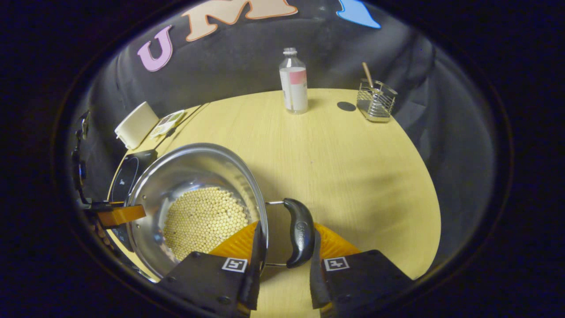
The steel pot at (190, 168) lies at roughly 20.4 centimeters from the camera.
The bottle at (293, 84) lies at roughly 26.7 centimeters from the camera.
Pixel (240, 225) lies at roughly 17.7 centimeters from the camera.
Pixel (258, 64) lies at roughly 34.9 centimeters from the camera.
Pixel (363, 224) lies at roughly 16.5 centimeters from the camera.
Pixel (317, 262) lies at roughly 6.6 centimeters from the camera.
